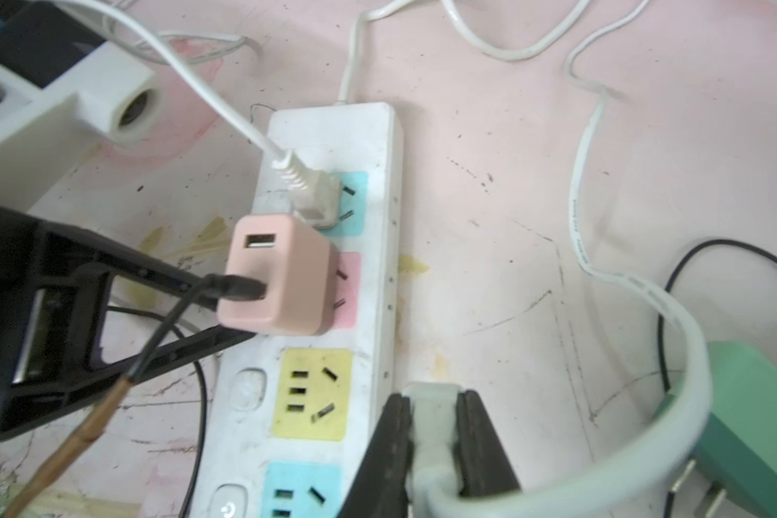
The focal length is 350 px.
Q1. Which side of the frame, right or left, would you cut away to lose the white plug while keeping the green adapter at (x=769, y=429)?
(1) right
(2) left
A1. (2) left

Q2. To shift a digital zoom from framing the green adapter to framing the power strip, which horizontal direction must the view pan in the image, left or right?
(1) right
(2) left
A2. (2) left

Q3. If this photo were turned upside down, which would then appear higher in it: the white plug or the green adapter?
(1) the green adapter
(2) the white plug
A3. (1) the green adapter

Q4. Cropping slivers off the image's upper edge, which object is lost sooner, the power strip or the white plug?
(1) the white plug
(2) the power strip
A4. (1) the white plug

